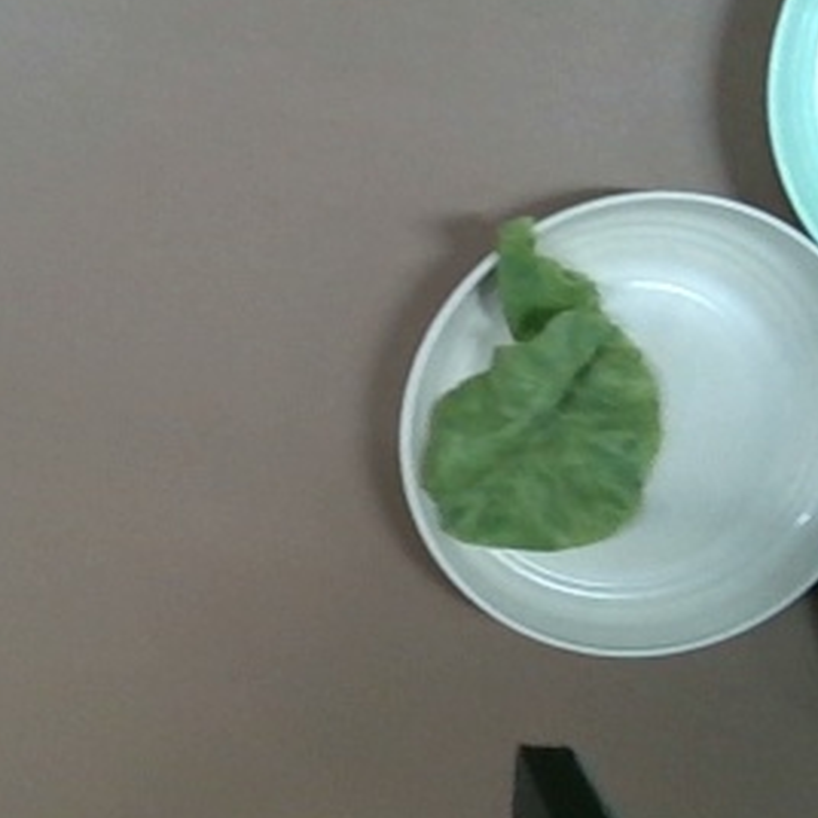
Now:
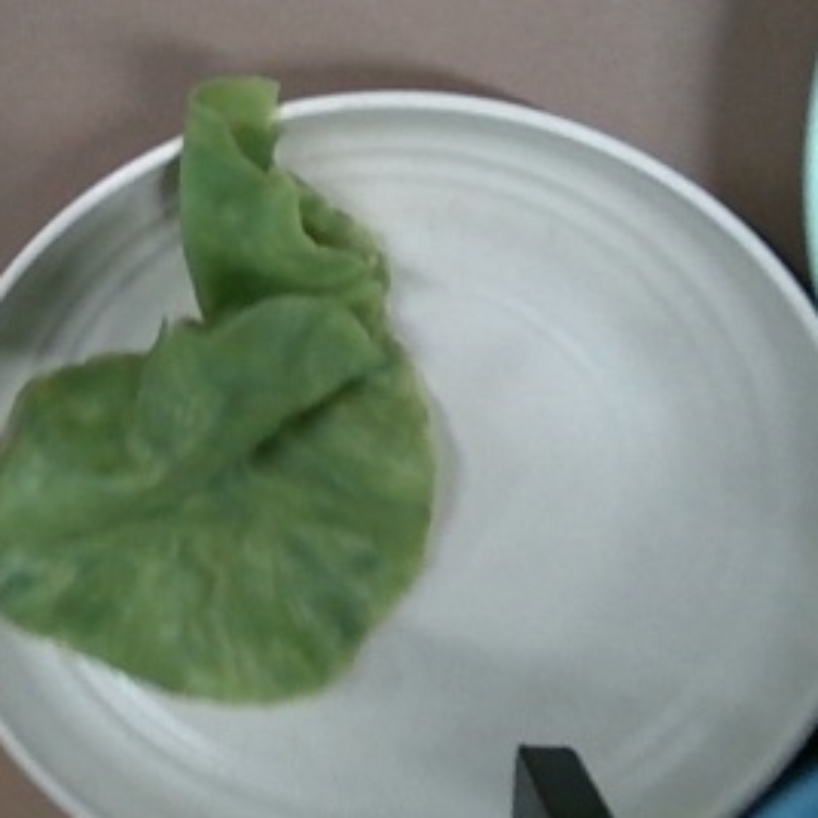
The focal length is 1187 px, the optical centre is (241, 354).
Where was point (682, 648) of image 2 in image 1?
[809, 435]
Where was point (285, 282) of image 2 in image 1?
[557, 307]
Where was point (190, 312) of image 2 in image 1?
[506, 342]
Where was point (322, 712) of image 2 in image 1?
[631, 539]
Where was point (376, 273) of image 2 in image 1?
[594, 291]
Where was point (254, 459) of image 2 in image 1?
[560, 405]
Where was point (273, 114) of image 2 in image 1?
[533, 231]
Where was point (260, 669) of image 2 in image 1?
[594, 521]
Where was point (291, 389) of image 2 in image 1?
[575, 358]
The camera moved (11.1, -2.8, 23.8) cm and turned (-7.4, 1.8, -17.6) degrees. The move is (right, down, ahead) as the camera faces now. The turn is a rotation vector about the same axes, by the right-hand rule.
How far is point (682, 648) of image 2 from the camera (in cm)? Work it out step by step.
Same point in image 1: (809, 435)
Lens distortion: small
With the camera's turn undone = (809, 435) rotated by (7.4, -1.8, 17.6) degrees = (733, 442)
Parallax in y = 442 − 648 = -206 px
Pixels from centre = 442 − 354 = 88 px
Depth = (focal length × move down − pixels from centre × move ahead) ÷ parallax = (1187 × (-2.8) − 88 × 23.8) ÷ (-206) = (-3323.6 − 2094.4) ÷ (-206) = -5418 ÷ (-206) = 26.3 cm
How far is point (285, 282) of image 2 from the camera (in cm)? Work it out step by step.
Same point in image 1: (557, 307)
Lens distortion: small
With the camera's turn undone = (557, 307) rotated by (7.4, -1.8, 17.6) degrees = (543, 248)
Parallax in x = 543 − 285 = 258 px
Pixels from centre = 543 − 241 = 302 px
Depth = (focal length × move right − pixels from centre × move ahead) ÷ parallax = (1187 × 11.1 − 302 × 23.8) ÷ 258 = (13175.7 − 7187.6) ÷ 258 = 5988.1 ÷ 258 = 23.2 cm
